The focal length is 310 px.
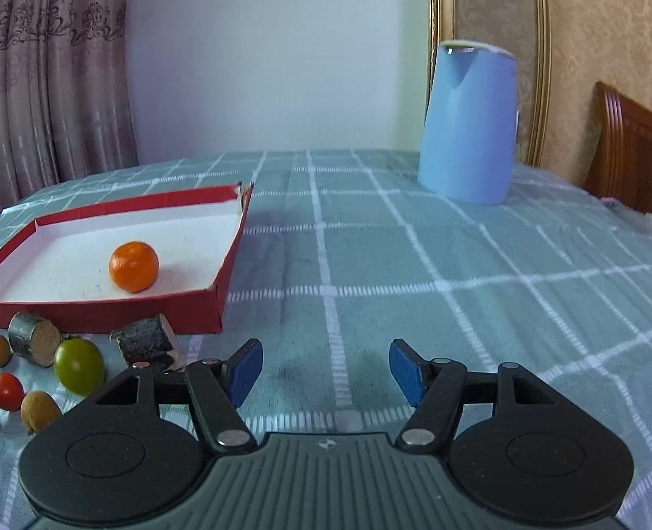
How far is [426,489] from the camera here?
41 millimetres

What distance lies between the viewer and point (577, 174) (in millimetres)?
830

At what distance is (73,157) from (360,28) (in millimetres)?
1103

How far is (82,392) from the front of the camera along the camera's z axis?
0.423 ft

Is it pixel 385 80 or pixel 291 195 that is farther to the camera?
pixel 385 80

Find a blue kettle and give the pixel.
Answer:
(469, 124)

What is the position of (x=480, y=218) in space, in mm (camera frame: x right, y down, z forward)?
(191, -58, 356)

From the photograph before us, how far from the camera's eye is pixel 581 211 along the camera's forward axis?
0.422 metres

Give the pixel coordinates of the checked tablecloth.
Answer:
(414, 263)

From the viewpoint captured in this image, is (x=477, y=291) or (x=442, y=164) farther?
(x=442, y=164)

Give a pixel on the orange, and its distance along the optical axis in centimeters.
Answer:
(133,266), 21.2 centimeters

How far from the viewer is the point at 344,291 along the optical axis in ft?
0.758

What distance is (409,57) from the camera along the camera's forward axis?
843 millimetres

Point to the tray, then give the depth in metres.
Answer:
[223,284], 0.201 metres

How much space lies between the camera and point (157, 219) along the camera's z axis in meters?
0.327

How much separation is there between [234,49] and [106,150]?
0.688m

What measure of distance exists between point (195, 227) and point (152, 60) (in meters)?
1.187

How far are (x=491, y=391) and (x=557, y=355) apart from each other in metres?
0.142

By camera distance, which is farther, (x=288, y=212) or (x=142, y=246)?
(x=288, y=212)

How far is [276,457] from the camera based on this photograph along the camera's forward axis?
2.01 inches

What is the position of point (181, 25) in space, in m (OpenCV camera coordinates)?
(-0.569, -0.942, 0.872)
